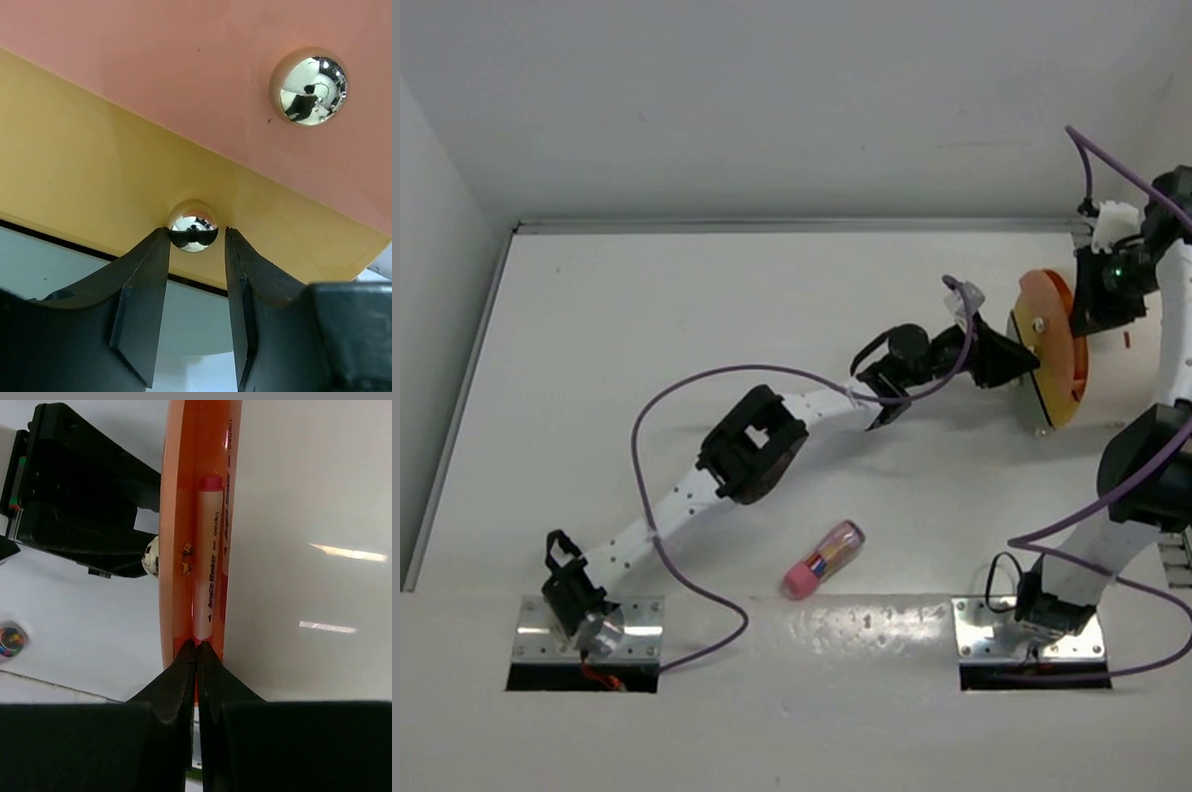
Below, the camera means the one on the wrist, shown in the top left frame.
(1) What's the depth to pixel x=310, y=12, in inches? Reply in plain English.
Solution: Measured from the camera, pixel x=310, y=12 is 4.0 in away.
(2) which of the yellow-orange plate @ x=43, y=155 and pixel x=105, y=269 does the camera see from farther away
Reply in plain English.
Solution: Depth comparison of the yellow-orange plate @ x=43, y=155 and pixel x=105, y=269: the farther is the yellow-orange plate @ x=43, y=155.
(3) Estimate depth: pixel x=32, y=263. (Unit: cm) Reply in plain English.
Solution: Pixel x=32, y=263 has a depth from the camera of 15.9 cm.
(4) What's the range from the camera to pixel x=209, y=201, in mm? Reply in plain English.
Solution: From where the picture was taken, pixel x=209, y=201 is about 144 mm away.
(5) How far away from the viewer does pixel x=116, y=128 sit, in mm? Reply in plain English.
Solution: In this image, the depth of pixel x=116, y=128 is roughly 123 mm.
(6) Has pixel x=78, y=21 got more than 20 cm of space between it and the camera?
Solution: Nope
